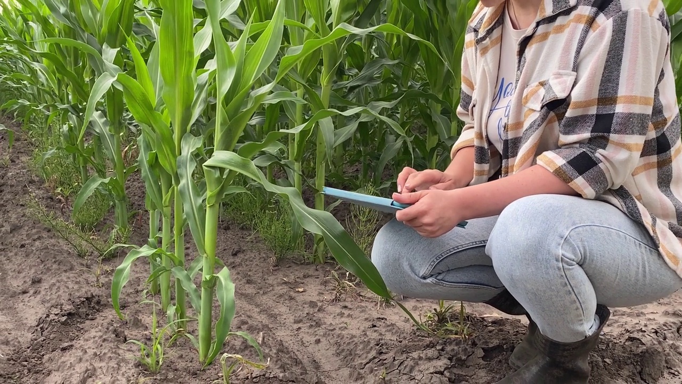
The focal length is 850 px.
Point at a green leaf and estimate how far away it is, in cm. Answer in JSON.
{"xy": [311, 222], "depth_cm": 149.7}
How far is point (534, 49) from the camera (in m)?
1.50
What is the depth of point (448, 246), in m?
1.65
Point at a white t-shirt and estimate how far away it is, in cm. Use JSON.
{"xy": [504, 82], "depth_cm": 162.7}
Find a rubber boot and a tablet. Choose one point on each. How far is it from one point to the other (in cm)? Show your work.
Rubber boot: pixel (560, 359), depth ≈ 155.0 cm
Tablet: pixel (370, 200), depth ≈ 146.9 cm
Gap across the image ≈ 45.4 cm
Depth gap = 155.0 − 146.9 = 8.1 cm
Total distance = √(gap across the image² + depth gap²) = √(45.4² + 8.1²) = 46.1 cm
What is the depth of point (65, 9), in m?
2.09
